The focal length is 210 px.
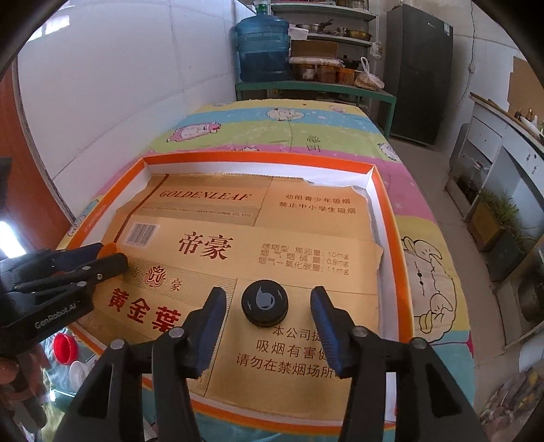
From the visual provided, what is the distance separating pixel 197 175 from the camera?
0.243 m

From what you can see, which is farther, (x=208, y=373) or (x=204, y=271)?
(x=204, y=271)

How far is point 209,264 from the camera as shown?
0.510ft

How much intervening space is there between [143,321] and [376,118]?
96.88 inches

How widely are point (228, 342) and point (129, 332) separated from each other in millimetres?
80

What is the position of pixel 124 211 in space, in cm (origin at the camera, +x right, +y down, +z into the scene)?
(-17.2, -3.1, 20.3)

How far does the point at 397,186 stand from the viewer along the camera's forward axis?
0.226 m

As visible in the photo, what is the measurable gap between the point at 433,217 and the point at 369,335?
202 millimetres

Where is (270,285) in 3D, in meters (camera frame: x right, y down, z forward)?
(0.000, 0.030, 0.131)

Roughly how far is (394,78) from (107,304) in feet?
7.240

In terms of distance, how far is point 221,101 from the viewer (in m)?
0.724

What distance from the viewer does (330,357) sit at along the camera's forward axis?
75 mm

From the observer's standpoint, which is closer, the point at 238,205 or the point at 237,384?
the point at 237,384

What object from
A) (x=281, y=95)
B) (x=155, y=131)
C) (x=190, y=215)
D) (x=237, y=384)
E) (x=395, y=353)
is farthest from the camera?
(x=281, y=95)

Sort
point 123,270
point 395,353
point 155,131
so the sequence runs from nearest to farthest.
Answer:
point 395,353 < point 123,270 < point 155,131

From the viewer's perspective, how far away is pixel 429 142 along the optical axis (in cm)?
150.8

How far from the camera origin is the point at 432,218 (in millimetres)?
188

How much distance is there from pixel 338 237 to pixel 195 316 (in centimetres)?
12.7

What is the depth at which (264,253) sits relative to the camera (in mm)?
161

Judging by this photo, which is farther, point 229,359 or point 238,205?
point 238,205

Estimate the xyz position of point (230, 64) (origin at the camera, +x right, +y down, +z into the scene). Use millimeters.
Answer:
(-184, -806, 709)

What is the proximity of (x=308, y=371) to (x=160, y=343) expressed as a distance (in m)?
0.087

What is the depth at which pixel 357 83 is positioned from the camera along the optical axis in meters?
0.765
